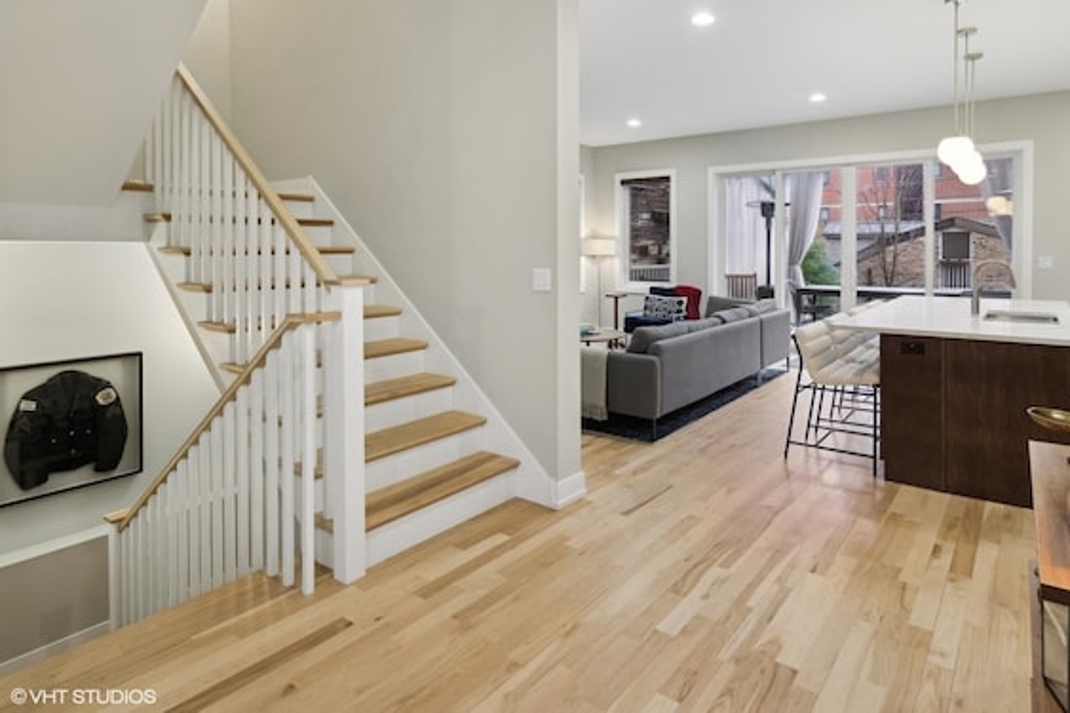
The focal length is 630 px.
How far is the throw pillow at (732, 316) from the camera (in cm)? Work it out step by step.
Endpoints: (713, 316), (748, 308)
True span ≈ 32.5 cm
Span in the image = √((748 - 713)² + (316 - 308)²) = 36 px
Depth = focal length · true span / span in the image = 630 · 32.5 / 36 = 568.8 cm
